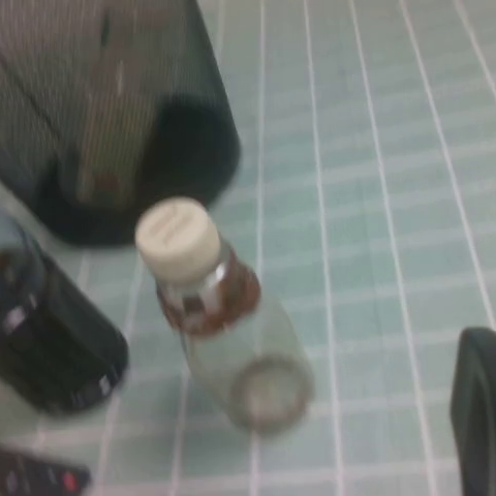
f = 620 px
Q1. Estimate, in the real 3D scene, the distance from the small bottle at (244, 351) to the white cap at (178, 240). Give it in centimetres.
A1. 7.6 cm

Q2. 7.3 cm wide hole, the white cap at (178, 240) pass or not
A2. Yes

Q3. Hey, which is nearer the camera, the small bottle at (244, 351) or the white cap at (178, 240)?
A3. The white cap

